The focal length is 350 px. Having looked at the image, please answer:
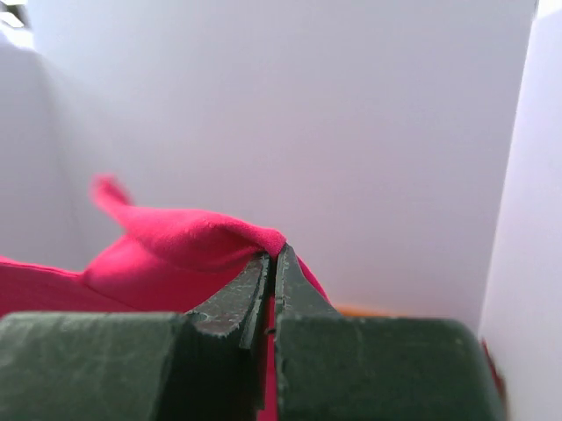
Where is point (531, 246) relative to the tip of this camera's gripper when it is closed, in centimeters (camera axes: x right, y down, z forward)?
(43.5, 4.7, 45.4)

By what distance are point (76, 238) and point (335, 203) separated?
2.788 feet

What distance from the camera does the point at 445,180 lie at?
774mm

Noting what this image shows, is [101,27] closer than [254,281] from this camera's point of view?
No

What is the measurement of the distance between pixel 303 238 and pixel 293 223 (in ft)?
0.16

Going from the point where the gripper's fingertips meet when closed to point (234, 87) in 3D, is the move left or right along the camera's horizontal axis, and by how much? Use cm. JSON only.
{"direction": "left", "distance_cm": 12.4}

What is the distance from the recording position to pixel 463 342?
3.2 cm

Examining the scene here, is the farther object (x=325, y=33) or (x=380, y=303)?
(x=380, y=303)

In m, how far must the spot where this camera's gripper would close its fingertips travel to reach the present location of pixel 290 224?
0.76

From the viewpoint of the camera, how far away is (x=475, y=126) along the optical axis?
722mm

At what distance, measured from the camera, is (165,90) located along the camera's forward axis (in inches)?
34.38

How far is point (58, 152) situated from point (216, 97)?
0.55 metres

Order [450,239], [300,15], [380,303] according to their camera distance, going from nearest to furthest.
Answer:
[300,15]
[450,239]
[380,303]

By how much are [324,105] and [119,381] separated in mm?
802

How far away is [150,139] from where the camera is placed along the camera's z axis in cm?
93.1

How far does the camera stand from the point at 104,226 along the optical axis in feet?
3.53

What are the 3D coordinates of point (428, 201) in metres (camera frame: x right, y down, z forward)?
(0.327, -0.017, 0.799)

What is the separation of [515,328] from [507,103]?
1.452 ft

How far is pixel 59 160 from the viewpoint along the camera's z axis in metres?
1.03

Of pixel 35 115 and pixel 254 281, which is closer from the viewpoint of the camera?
pixel 254 281

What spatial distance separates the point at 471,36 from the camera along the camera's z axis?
671 mm

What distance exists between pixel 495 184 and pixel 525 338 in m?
0.32

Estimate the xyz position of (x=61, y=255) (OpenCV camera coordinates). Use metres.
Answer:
(-0.703, 0.145, 1.058)

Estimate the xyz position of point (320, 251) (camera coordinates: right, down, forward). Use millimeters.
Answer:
(84, 112, 912)

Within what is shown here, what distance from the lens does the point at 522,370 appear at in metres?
0.61

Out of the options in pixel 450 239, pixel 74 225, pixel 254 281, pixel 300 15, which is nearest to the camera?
pixel 254 281

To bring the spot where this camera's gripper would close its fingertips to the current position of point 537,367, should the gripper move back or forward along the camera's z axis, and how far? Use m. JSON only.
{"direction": "forward", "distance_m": 0.406}
